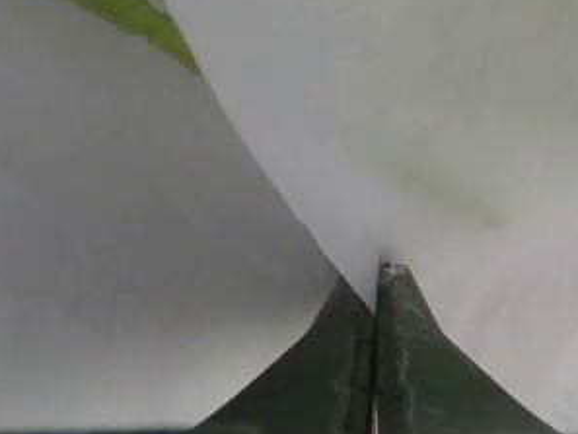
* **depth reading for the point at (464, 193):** 150 mm.
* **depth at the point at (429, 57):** 133 mm.
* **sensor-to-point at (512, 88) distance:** 140 mm.
